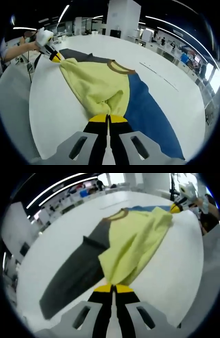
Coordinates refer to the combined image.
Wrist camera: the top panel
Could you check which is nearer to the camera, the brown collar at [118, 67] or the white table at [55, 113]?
The white table

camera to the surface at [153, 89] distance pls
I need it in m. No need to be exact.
0.24 meters

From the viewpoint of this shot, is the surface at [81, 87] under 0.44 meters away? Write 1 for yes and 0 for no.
1

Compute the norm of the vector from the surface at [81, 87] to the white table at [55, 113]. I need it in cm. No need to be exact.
11 centimeters

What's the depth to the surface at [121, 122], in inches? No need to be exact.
3 inches

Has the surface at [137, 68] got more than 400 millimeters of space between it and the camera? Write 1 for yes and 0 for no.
0

